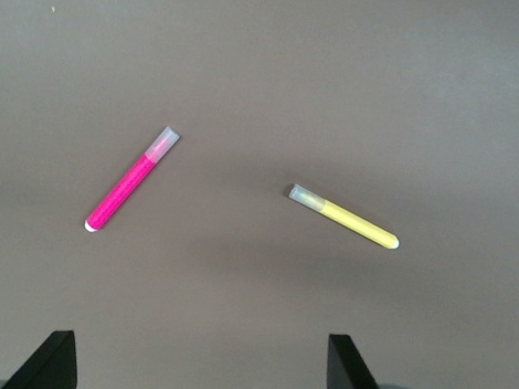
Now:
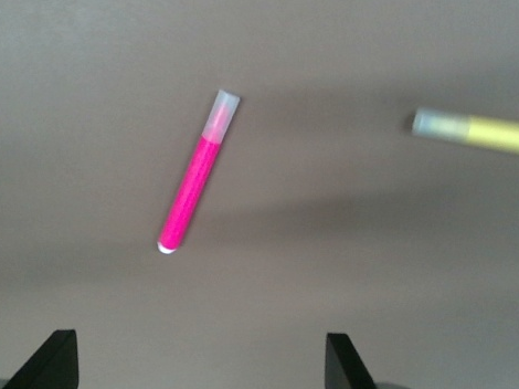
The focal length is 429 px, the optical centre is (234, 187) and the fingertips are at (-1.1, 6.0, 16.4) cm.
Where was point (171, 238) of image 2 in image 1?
[97, 220]
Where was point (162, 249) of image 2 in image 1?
[87, 226]
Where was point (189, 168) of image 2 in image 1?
[127, 174]
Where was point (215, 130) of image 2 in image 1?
[155, 153]
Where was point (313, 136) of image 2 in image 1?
[221, 180]
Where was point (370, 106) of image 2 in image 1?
[265, 171]
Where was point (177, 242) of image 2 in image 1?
[100, 225]
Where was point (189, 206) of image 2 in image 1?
[118, 201]
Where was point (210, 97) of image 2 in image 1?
[159, 129]
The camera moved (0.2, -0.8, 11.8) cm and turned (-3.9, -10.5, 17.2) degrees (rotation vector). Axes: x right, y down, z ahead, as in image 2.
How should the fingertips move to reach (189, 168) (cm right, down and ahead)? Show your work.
Match in image 1: (127, 174)
Lens distortion: small
With the camera's turn undone = (127, 174) rotated by (3.9, 10.5, -17.2) degrees = (203, 166)
Parallax in x = 203 - 189 = 14 px
Pixels from centre = 203 - 234 = -31 px
Depth = (focal length × move right - pixels from centre × move ahead) / parallax = (429 × 0.2 - (-31) × 11.8) / 14 = (85.8 - (-365.8)) / 14 = 451.6 / 14 = 32.3 cm
Right of the camera = (x - centre x) × depth / focal length = (189 - 234) × 32.3 / 429 = -3.4 cm
Down from the camera = (y - centre y) × depth / focal length = (168 - 187) × 32.3 / 429 = -1.4 cm
From the fingertips = (right, down, depth) - fingertips = (-3.4, -1.4, 32.3) - (-1.1, 6.0, 16.4) = (-2.3, -7.4, 15.9) cm
Would the fingertips close on that exact spot? no
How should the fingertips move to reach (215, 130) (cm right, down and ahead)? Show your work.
Match in image 1: (155, 153)
Lens distortion: small
With the camera's turn undone = (155, 153) rotated by (3.9, 10.5, -17.2) degrees = (222, 138)
Parallax in y = 138 - 130 = 8 px, too small to triangulate
Depth ≈ 30.2 cm
Right of the camera = (x - centre x) × depth / focal length = (215 - 234) × 30.2 / 429 = -1.3 cm
Down from the camera = (y - centre y) × depth / focal length = (130 - 187) × 30.2 / 429 = -4.0 cm
From the fingertips = (right, down, depth) - fingertips = (-1.3, -4.0, 30.2) - (-1.1, 6.0, 16.4) = (-0.2, -10.0, 13.8) cm
Would the fingertips close on that exact spot? no
